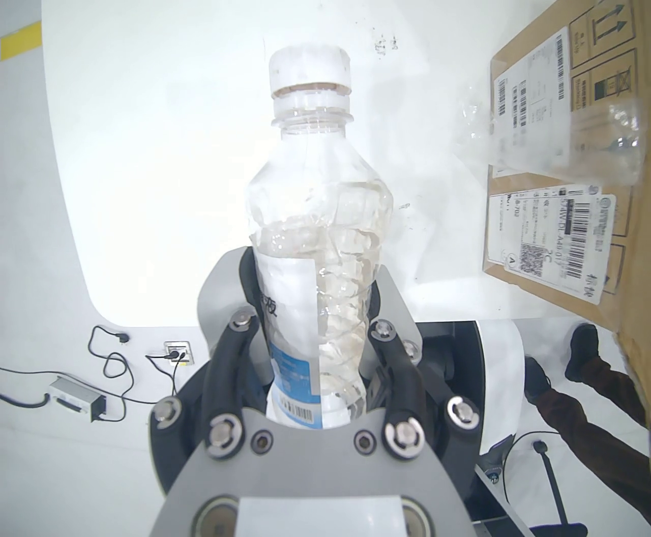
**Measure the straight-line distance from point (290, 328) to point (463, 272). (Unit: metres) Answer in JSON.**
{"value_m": 0.281}

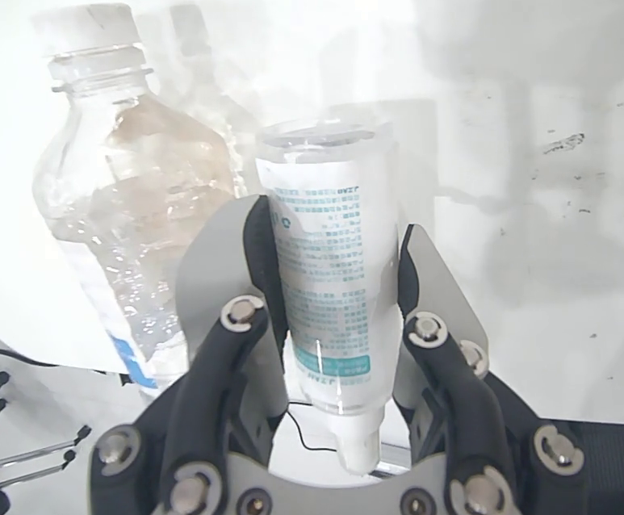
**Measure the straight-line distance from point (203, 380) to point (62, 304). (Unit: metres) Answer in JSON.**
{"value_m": 0.254}

